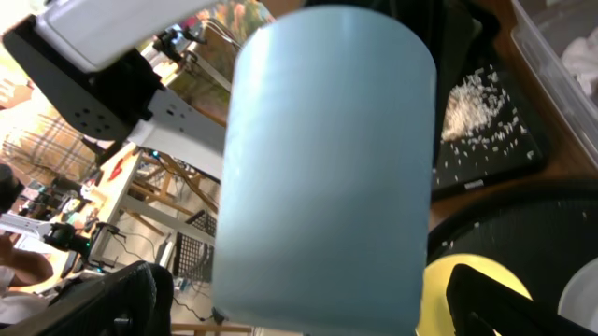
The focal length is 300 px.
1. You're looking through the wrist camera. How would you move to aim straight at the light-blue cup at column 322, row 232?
Right by 0.2 inches; up by 1.1 inches.
